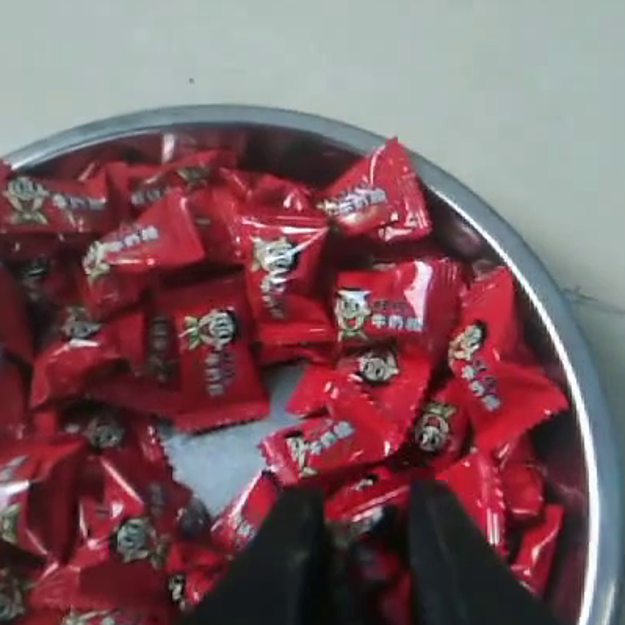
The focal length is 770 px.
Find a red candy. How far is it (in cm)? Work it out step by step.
Pixel: (509, 397)
Edges: (465, 294), (525, 430)
Size in the image = sqrt((525 - 465)^2 + (430 - 294)^2) = 149 px
Real size: about 4.1 cm
Distance from the camera = focal length * real size / size in the image = 770 * 4.1 / 149 = 21.2 cm
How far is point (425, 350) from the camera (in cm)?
21.2
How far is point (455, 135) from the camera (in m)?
0.269
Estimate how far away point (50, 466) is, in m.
0.210
